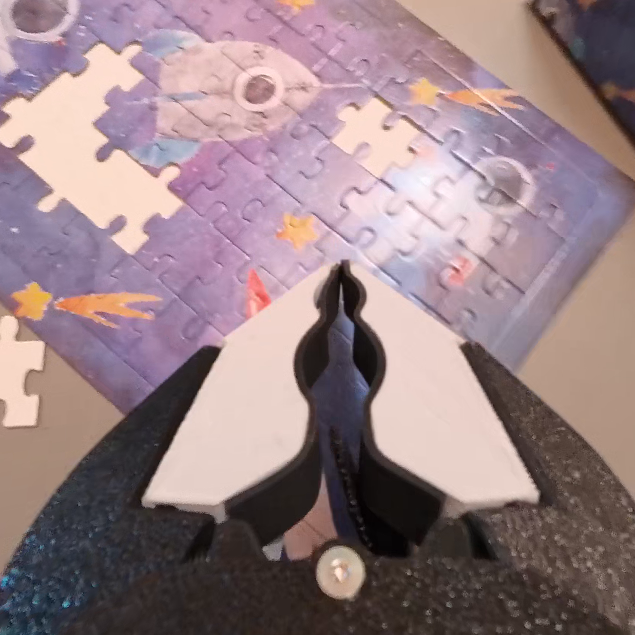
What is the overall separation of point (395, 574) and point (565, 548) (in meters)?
0.03

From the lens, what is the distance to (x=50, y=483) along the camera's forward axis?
0.526ft

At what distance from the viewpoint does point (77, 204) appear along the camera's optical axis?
179 mm

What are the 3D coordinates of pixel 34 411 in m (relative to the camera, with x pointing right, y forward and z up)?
(-0.105, 0.164, -0.035)

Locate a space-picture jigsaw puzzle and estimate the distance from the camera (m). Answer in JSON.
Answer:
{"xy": [226, 189], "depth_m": 0.178}

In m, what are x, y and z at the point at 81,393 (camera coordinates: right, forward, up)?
(-0.089, 0.165, -0.029)

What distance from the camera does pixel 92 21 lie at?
0.19 metres

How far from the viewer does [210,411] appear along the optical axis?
3.19 inches

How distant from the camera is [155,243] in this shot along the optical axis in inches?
6.87

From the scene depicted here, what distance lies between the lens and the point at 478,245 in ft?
0.56

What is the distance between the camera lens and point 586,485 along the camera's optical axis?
2.49 inches

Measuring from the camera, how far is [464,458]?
6.9cm
